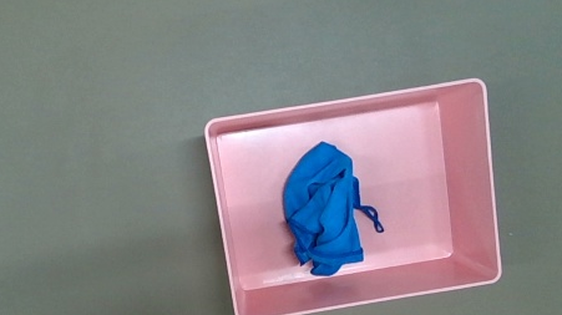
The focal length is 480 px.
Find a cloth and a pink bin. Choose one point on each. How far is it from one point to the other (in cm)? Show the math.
Cloth: at (322, 188), depth ~ 60.3 cm
Pink bin: at (415, 142), depth ~ 63.6 cm
Difference across the image ~ 14.5 cm
Depth difference = 63.6 - 60.3 = 3.3 cm
Distance = sqrt(difference across the image**2 + depth difference**2) = sqrt(14.5**2 + 3.3**2) = 14.9 cm
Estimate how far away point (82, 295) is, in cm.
65.4
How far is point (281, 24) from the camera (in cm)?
60.5
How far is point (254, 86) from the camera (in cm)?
61.6
